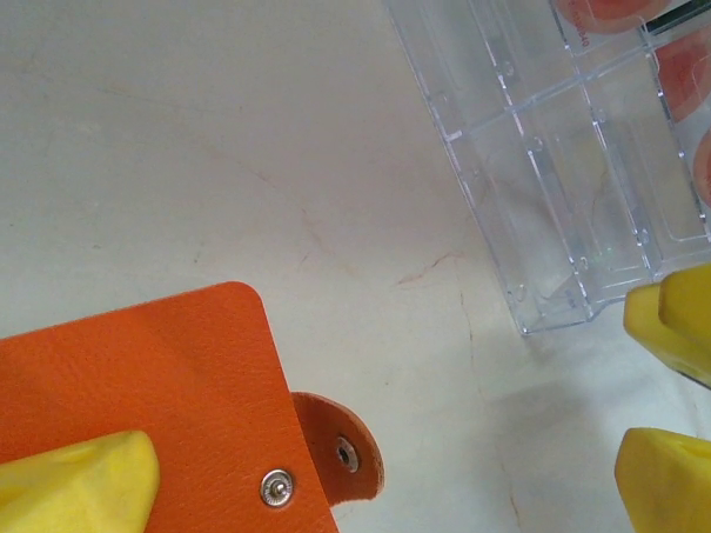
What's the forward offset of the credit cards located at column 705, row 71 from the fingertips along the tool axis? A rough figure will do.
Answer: ~16 centimetres
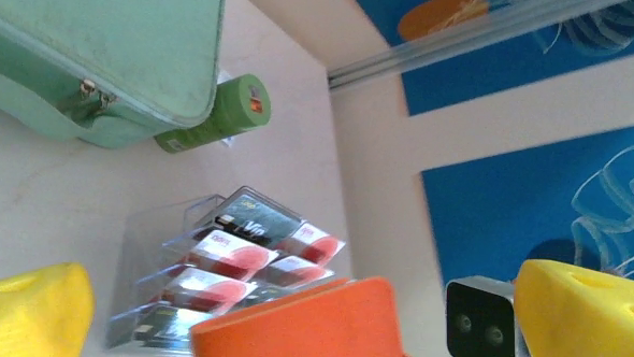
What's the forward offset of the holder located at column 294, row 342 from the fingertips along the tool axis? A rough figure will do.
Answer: ~3 centimetres
